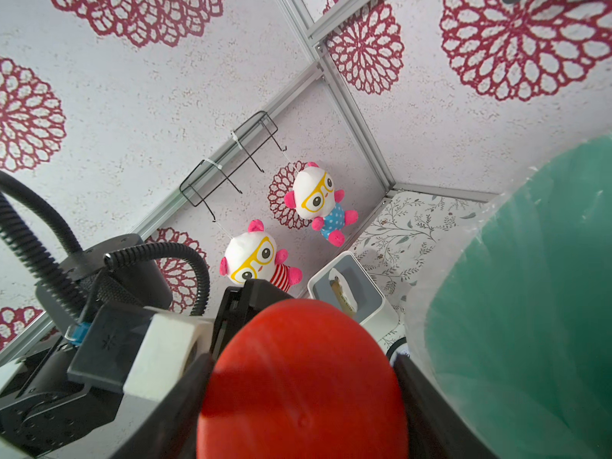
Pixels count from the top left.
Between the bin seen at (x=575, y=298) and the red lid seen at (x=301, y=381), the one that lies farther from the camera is the bin.
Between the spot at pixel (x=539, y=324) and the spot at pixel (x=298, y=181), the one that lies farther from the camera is the spot at pixel (x=298, y=181).
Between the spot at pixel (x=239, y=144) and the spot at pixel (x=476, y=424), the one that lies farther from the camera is the spot at pixel (x=239, y=144).
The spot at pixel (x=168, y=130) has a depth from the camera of 21in.
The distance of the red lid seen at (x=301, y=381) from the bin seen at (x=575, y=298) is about 10in.
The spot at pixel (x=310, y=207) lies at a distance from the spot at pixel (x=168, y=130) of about 13in.
